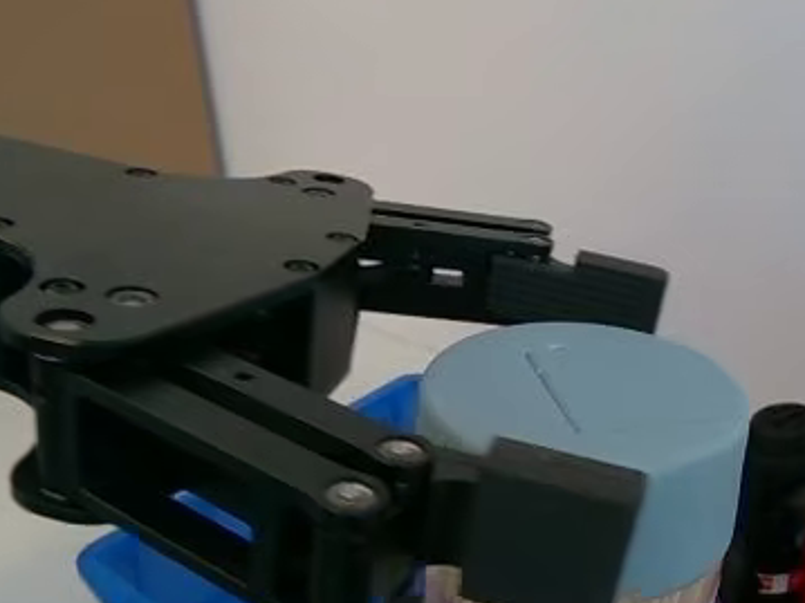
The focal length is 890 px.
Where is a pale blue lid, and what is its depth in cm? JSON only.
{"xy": [611, 395], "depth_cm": 12.1}
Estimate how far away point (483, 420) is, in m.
0.113
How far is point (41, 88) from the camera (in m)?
0.705
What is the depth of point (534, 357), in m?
0.129
